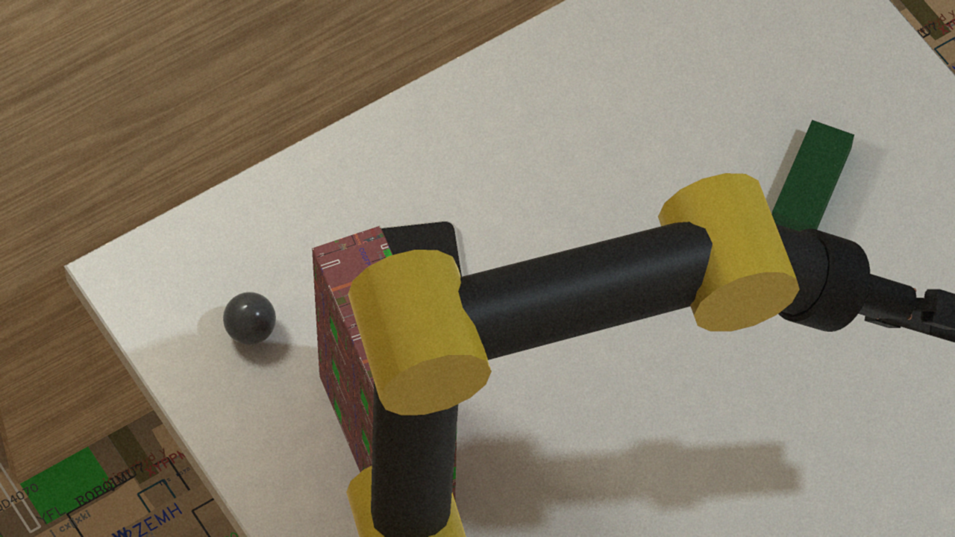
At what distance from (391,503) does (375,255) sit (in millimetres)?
238

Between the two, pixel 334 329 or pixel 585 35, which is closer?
pixel 334 329

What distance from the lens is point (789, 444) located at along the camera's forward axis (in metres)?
2.644

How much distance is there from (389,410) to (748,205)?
0.304m

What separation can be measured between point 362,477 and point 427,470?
0.145 m

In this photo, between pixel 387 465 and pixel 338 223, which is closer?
pixel 387 465

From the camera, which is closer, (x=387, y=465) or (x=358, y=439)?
(x=387, y=465)

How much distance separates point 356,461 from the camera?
262.4 cm

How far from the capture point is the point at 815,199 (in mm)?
2740

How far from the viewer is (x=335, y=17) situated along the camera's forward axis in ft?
10.417

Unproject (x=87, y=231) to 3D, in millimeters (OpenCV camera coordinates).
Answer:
(-400, -38, 3216)

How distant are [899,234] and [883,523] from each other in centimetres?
28.3

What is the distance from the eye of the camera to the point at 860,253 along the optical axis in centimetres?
230.3

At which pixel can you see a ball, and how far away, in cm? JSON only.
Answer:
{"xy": [249, 318], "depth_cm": 264.9}

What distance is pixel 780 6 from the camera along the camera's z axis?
2.872 m

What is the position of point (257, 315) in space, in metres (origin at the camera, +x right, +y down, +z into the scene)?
(-0.186, 0.040, 2.651)

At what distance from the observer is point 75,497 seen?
139.51 inches

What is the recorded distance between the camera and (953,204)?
2.767 m
